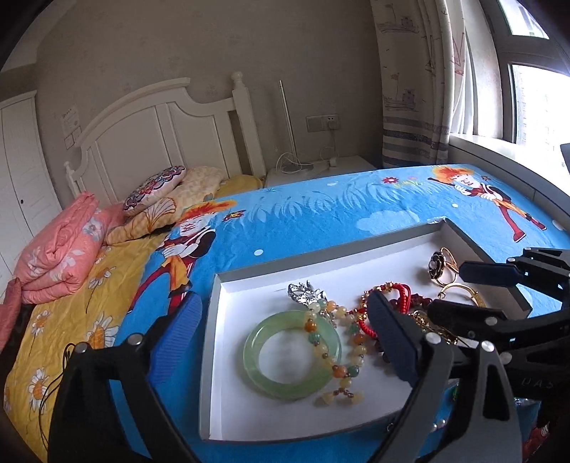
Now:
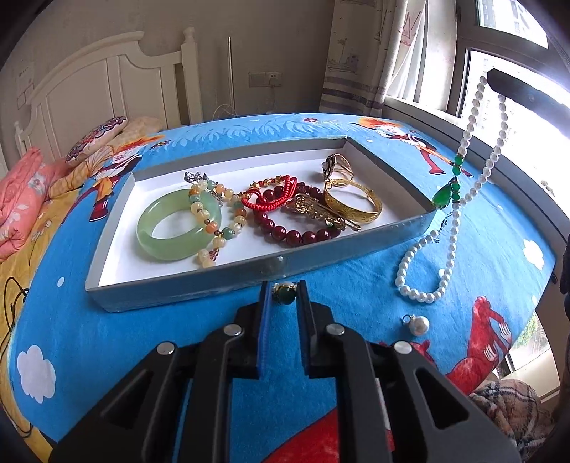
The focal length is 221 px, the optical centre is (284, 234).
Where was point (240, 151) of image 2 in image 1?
[343, 250]
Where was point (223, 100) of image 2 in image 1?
[283, 147]
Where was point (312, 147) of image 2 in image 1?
[412, 236]
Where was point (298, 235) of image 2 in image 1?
hidden
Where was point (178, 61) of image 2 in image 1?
[231, 108]
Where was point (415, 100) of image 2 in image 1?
[475, 133]
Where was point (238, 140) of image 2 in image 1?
[324, 216]
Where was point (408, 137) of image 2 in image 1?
[484, 189]
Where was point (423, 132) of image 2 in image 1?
[493, 176]
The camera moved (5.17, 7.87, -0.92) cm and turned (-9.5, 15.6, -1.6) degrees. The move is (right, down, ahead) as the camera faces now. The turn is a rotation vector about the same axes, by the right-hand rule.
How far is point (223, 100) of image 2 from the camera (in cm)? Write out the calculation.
Same point in image 1: (283, 147)
Lens distortion: too large to triangulate
Depth ≈ 98.1 cm
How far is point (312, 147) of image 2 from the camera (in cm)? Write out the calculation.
Same point in image 1: (412, 236)
Lens distortion: too large to triangulate
Depth ≈ 27.5 cm
